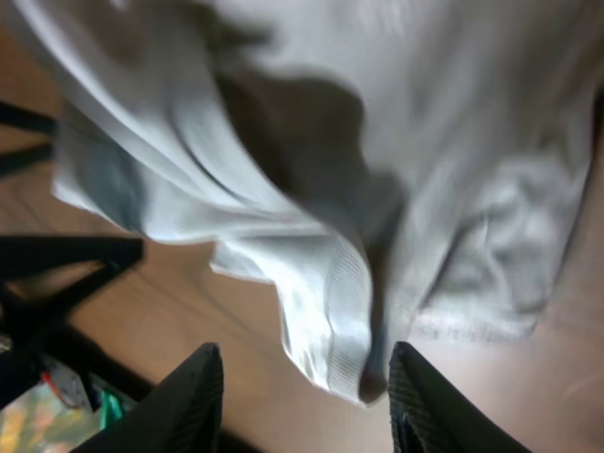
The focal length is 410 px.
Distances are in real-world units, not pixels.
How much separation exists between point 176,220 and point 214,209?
2.1 cm

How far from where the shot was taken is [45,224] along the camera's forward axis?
352mm

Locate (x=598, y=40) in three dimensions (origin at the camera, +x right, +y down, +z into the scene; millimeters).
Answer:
(85, -53, 114)

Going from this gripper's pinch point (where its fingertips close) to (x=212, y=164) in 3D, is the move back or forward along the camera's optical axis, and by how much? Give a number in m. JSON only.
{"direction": "forward", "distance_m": 0.058}

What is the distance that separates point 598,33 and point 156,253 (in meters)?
0.260

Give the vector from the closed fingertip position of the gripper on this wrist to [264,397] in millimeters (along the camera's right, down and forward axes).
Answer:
(-27, 86, 194)

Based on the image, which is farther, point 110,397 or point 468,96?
point 110,397

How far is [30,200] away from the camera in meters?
0.347

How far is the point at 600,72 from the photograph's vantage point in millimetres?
117

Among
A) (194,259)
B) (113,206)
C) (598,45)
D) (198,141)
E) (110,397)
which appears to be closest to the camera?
(598,45)

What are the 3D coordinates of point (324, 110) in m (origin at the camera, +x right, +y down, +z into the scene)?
(0.008, -0.044, 0.156)

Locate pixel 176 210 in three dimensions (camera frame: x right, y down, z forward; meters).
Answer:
(-0.053, -0.007, 0.174)

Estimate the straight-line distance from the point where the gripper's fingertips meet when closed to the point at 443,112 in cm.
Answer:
9.5

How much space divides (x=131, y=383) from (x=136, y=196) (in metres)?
0.285

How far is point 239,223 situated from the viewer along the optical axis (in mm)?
158

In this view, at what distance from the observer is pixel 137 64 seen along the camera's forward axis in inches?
6.33

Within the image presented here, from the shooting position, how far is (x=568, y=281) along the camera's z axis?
0.148m

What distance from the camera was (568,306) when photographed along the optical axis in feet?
0.499

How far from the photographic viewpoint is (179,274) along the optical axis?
0.279m

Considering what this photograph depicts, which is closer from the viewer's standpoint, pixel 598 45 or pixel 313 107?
pixel 598 45

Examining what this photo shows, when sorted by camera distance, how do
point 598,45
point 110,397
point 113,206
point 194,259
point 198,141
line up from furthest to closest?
1. point 110,397
2. point 194,259
3. point 113,206
4. point 198,141
5. point 598,45

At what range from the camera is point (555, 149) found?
0.125m

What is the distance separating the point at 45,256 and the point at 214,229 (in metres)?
0.062

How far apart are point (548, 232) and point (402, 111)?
0.063 meters

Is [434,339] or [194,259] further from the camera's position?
[194,259]

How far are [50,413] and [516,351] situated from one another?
1.598 feet

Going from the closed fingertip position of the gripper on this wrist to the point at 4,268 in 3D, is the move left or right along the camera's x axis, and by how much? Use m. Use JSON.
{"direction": "left", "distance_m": 0.105}
